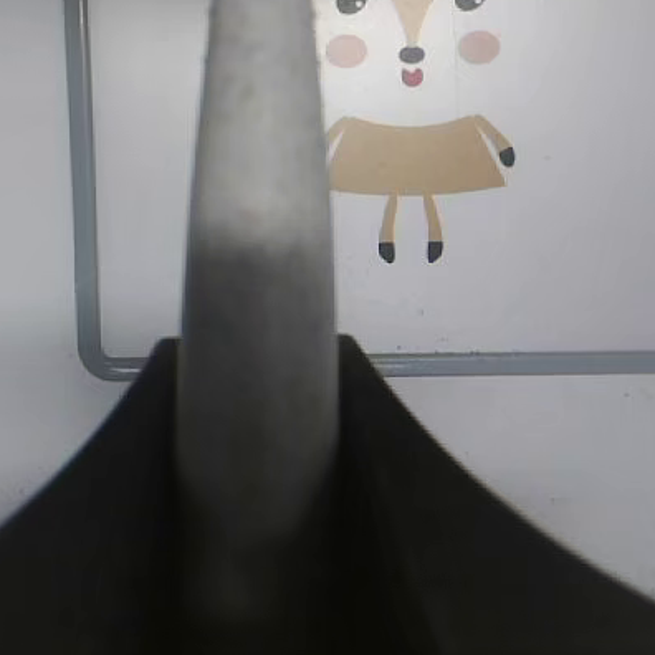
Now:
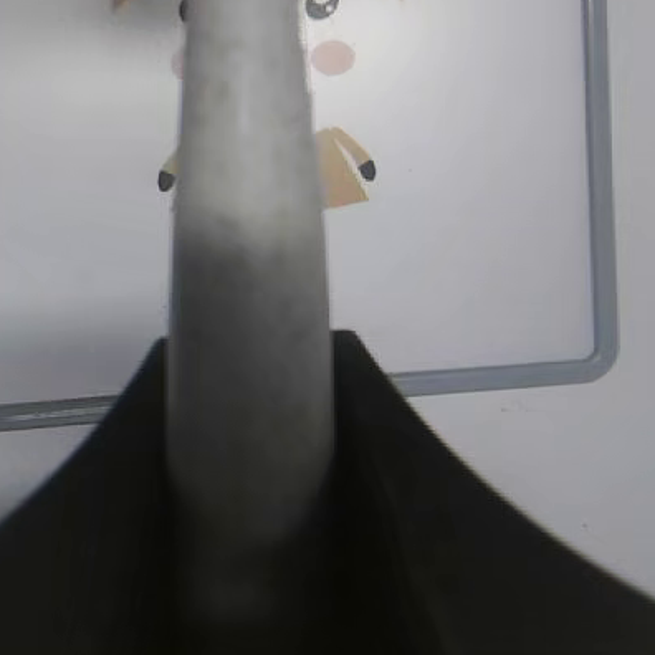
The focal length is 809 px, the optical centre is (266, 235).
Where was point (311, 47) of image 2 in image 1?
[459, 36]
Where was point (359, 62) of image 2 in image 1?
[504, 51]
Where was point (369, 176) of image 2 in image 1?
[508, 162]
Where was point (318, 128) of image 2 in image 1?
[461, 115]
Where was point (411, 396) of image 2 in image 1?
[542, 375]
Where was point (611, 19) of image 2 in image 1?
out of view
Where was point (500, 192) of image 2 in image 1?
[636, 182]
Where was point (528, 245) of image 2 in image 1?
out of view
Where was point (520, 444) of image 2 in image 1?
[641, 428]
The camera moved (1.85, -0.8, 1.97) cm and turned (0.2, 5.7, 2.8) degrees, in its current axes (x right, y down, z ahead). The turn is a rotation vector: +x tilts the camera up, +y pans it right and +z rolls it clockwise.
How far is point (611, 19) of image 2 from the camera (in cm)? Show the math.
In image 1: out of view, so can't triangulate
Depth by eye ~ 25.8 cm
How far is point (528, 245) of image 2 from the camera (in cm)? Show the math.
In image 1: out of view, so can't triangulate
Depth by eye ~ 26.0 cm
